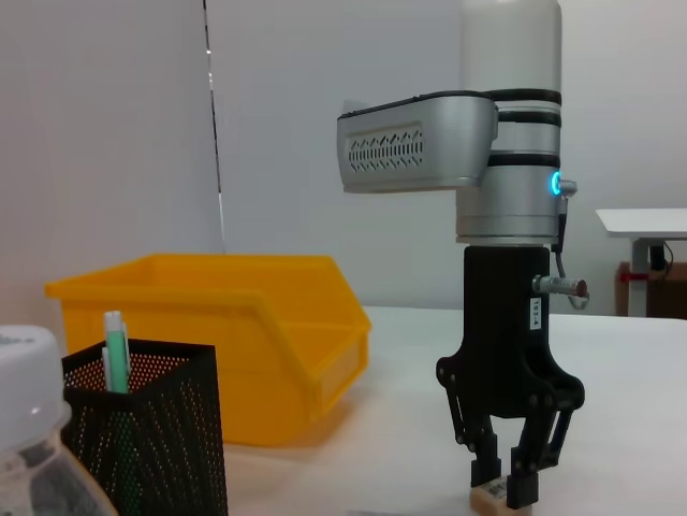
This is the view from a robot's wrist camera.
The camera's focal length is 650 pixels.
Depth of the eraser at pixel <492, 495> from the viewer, in millimetres? No need to be exact. Just the number.
387
Depth of point <165, 161> from the viewer, in millimetres? No need to be exact. Just the number.
793
Depth of point <33, 303> from the viewer, in millimetres? No need to be exact. Just the number.
606
Depth of point <38, 491> from the viewer, in millimetres? No need to be exact. Just the number.
136
